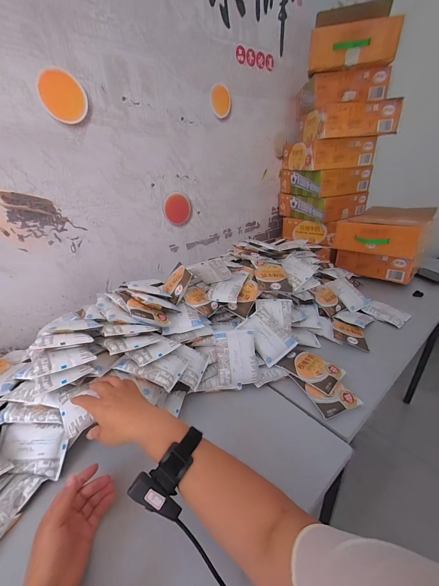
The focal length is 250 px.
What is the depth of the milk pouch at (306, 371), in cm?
60.2
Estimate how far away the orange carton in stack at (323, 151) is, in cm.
116.9
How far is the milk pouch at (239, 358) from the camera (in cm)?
59.7
